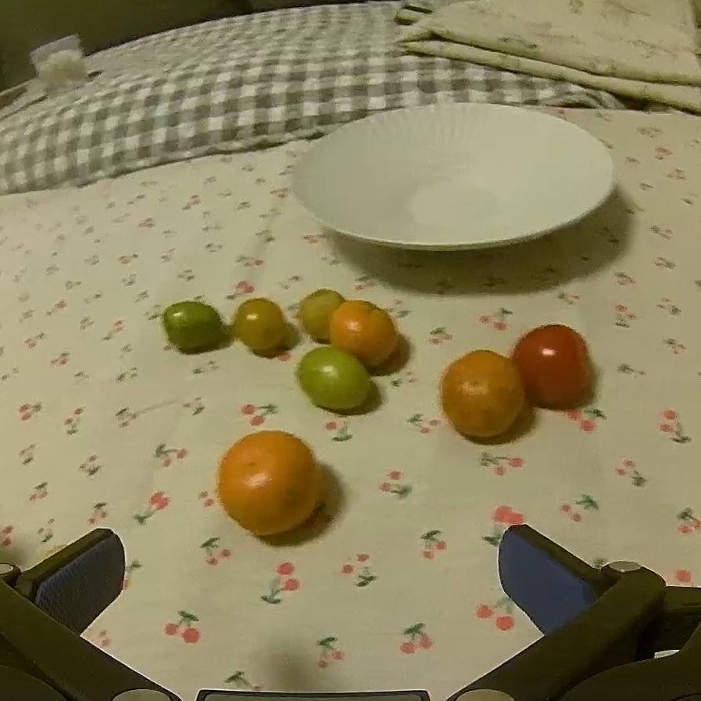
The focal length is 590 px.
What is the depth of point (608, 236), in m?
0.33
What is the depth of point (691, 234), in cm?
31.0
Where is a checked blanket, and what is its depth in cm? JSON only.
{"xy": [197, 92], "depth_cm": 53.5}
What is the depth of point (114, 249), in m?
0.45
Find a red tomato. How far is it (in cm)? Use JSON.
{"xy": [552, 365], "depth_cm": 23.9}
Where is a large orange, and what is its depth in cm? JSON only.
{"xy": [269, 481], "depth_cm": 22.0}
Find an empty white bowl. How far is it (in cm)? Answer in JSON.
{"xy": [456, 175], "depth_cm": 40.4}
